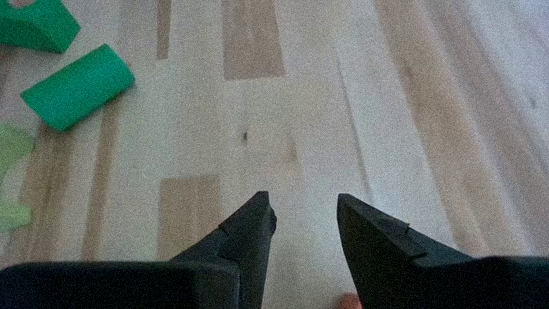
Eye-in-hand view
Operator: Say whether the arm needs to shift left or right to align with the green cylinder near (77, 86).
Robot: Looks like left.
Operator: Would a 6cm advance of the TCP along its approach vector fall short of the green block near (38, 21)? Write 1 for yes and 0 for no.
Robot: 1
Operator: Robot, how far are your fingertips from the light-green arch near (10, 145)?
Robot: 18.9cm, roughly.
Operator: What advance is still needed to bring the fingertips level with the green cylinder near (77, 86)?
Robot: Approx. 8.5cm.
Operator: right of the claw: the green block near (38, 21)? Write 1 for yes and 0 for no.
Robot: 0
